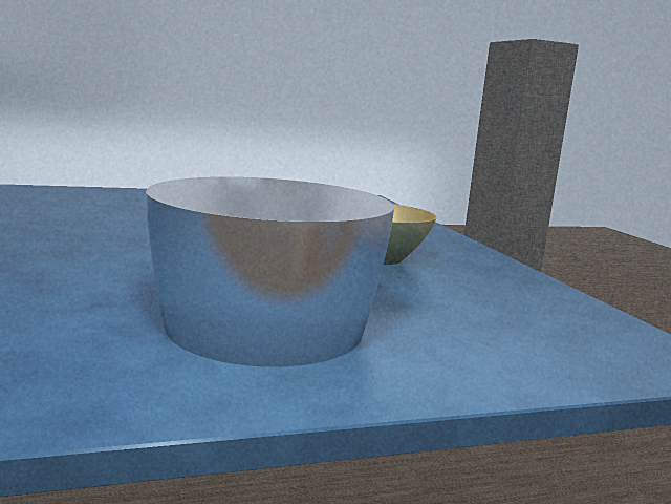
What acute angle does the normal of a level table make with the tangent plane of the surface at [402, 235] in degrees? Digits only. 26
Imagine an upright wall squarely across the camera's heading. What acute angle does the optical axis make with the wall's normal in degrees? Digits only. 14
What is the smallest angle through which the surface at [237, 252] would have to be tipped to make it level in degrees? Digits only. 85
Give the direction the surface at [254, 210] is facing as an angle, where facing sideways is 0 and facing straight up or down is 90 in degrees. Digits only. 6
